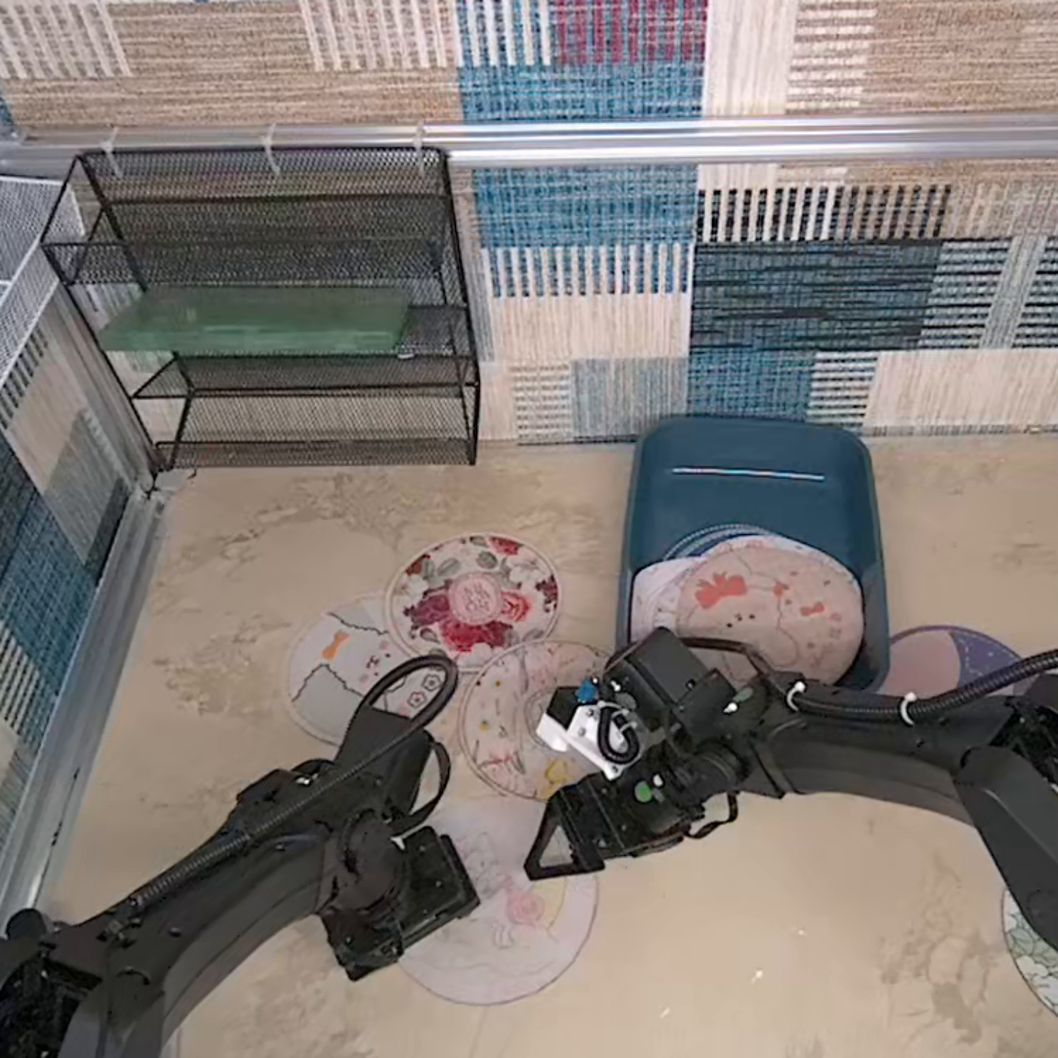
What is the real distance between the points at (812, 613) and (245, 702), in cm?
55.9
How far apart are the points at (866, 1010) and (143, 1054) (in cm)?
58.5
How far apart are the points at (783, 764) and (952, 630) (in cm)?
45.0
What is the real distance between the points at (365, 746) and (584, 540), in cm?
45.5
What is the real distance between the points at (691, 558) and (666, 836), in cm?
35.0
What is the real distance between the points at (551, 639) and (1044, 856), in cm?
61.8
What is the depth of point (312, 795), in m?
0.657
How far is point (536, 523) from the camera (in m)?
1.178
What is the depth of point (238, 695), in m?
1.037
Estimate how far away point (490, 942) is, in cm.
88.1
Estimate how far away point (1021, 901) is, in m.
0.551
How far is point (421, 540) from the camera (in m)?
1.138
